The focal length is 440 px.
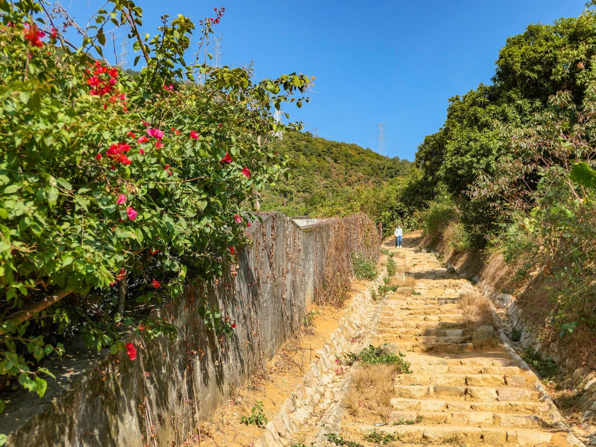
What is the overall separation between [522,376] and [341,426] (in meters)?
3.34

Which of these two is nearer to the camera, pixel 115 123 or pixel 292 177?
pixel 115 123

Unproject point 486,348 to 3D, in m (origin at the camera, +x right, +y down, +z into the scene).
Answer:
(3.88, 2.56, 8.97)

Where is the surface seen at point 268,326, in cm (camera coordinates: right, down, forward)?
(-46, 163, 700)

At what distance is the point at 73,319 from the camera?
3273 millimetres

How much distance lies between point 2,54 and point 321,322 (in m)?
8.19

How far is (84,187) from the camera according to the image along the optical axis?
2.45 metres

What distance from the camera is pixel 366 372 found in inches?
297

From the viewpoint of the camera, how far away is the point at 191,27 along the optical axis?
408 centimetres

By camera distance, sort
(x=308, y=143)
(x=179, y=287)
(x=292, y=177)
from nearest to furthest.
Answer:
1. (x=179, y=287)
2. (x=292, y=177)
3. (x=308, y=143)

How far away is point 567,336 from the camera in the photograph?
7721mm

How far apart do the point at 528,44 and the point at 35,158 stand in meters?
18.0

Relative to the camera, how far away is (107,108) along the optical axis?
2809 mm

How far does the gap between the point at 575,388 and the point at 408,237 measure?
95.8 feet

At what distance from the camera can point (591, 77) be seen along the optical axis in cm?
1379

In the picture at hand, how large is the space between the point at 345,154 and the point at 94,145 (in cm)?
6622

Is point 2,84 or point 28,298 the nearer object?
point 2,84

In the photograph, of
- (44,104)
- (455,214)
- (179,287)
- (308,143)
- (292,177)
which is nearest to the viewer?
(44,104)

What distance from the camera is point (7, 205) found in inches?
72.8

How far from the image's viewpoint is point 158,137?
2970 millimetres

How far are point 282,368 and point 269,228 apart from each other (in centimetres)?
224

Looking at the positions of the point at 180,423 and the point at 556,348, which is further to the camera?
the point at 556,348

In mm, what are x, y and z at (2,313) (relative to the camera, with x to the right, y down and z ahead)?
(-1839, 561, 2781)
